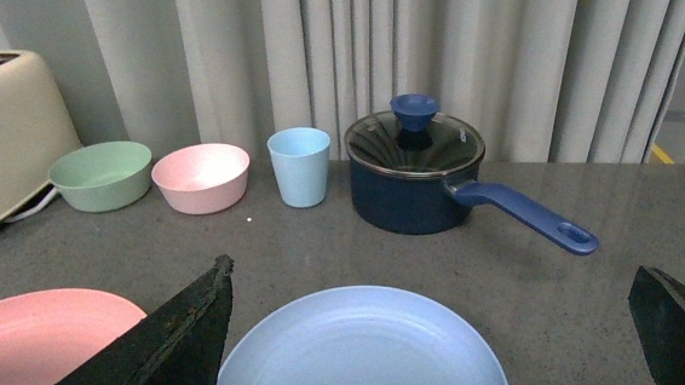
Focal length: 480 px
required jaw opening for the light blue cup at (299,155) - 2.6 inches.
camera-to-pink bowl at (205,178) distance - 26.3 inches.
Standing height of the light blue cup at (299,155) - 3.2 inches.
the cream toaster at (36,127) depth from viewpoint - 24.1 inches.
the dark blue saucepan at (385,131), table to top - 5.2 inches.
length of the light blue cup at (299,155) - 4.3 inches.
